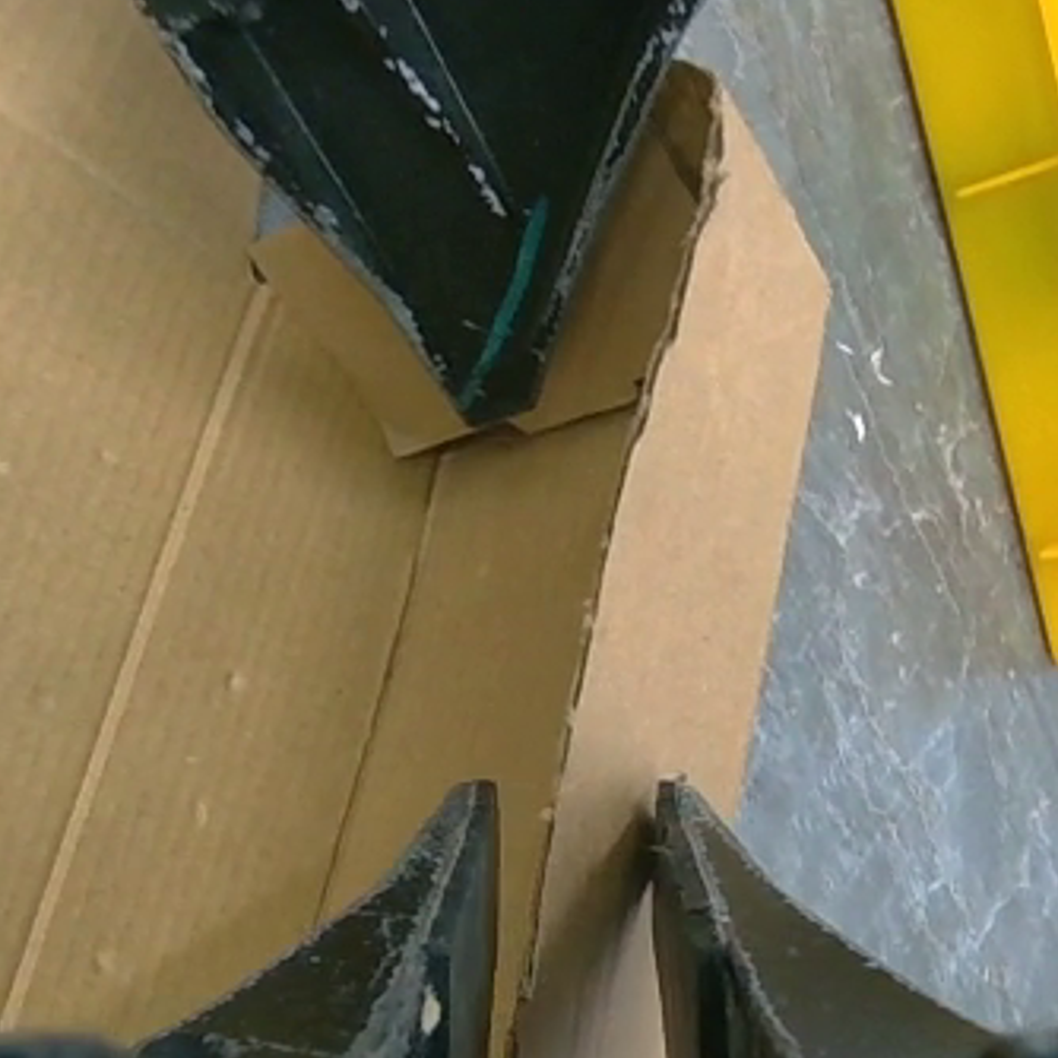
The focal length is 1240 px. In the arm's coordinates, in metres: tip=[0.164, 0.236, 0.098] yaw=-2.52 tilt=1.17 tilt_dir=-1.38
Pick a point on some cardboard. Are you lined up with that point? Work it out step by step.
Cardboard: pixel (42, 647)
Where the gripper would land, going straight down: (571, 818)
Error right in the picture ≈ -0.030 m
Error up in the picture ≈ 0.027 m
Picture right, in the arm's axes = (cos(yaw), sin(yaw)) = (cos(-2.52), sin(-2.52)) = (-0.813, -0.582)
Picture up, in the arm's axes = (-sin(yaw), cos(yaw)) = (0.582, -0.813)
Move = error right · picture right + error up · picture up = -0.030 · (-0.813, -0.582) + 0.027 · (0.582, -0.813) = (0.040, -0.004) m
Goal = tip + move = (0.164, 0.236) + (0.040, -0.004) = (0.204, 0.232) m
Distance to move = √(0.040² + (-0.004)²) = 0.040 m
Lined up (within 0.02 m)? 0.040 ≥ 0.02, so no
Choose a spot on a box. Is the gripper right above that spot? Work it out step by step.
Box: pixel (1021, 125)
Where the gripper would land, going straight down: (571, 818)
Error right in the picture ≈ 0.241 m
Error up in the picture ≈ 0.205 m
Picture right, in the arm's axes = (cos(yaw), sin(yaw)) = (cos(-2.52), sin(-2.52)) = (-0.813, -0.582)
Picture up, in the arm's axes = (-sin(yaw), cos(yaw)) = (0.582, -0.813)
Move = error right · picture right + error up · picture up = 0.241 · (-0.813, -0.582) + 0.205 · (0.582, -0.813) = (-0.077, -0.307) m
Goal = tip + move = (0.164, 0.236) + (-0.077, -0.307) = (0.087, -0.071) m
Distance to move = √((-0.077)² + (-0.307)²) = 0.317 m
Lined up (within 0.02 m)? 0.317 ≥ 0.02, so no
